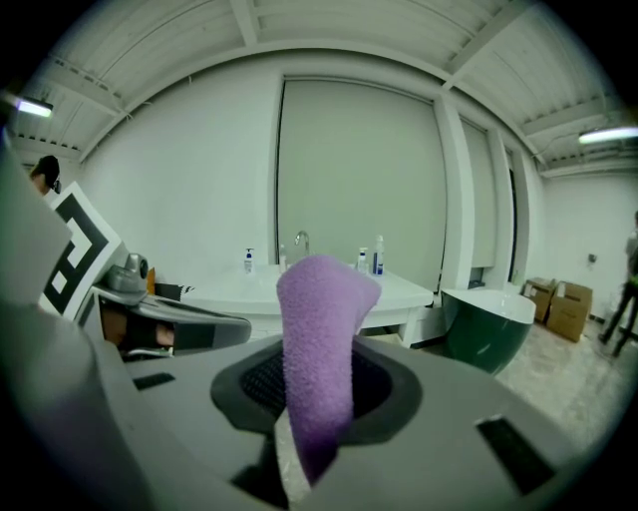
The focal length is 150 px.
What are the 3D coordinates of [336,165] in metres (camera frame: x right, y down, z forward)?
(0.121, -0.711, 1.057)

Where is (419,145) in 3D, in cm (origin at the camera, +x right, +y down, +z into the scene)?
(92.1, -104.7, 106.8)

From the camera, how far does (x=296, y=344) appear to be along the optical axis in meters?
0.071

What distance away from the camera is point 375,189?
3.644ft

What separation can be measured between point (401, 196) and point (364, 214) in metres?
0.381

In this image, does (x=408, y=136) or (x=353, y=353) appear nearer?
(x=353, y=353)

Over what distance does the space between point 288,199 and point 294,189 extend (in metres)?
0.088

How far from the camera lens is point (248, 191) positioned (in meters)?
0.872

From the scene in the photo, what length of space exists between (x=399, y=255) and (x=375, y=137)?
1.046m

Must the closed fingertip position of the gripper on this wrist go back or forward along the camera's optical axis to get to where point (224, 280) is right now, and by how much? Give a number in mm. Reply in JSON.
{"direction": "forward", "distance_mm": 604}

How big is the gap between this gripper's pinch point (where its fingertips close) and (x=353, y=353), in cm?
3.9

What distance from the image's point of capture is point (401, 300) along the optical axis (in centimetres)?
50.2

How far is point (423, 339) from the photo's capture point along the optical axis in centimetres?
111.7

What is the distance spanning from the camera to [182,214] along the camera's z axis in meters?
0.859

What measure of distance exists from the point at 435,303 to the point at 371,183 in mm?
1167

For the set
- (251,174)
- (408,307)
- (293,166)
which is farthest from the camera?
(293,166)

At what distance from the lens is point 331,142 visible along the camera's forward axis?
3.357 ft

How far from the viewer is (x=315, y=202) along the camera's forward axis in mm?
1092

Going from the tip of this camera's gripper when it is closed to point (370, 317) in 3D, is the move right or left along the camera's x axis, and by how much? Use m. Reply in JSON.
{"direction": "right", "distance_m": 0.199}

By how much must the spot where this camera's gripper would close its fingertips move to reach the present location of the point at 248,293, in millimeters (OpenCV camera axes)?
(-276, 92, 443)

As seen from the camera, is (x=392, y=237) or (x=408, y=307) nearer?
(x=408, y=307)

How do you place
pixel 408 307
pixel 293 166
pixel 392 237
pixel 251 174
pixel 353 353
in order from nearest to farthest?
pixel 353 353, pixel 408 307, pixel 251 174, pixel 293 166, pixel 392 237

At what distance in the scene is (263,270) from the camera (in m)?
0.898

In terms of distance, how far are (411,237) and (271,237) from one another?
1.151 m

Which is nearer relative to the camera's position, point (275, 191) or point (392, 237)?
point (275, 191)

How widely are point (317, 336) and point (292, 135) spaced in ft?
4.523

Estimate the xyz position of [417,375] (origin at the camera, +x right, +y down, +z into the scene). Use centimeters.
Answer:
(4.0, 4.9, 4.6)
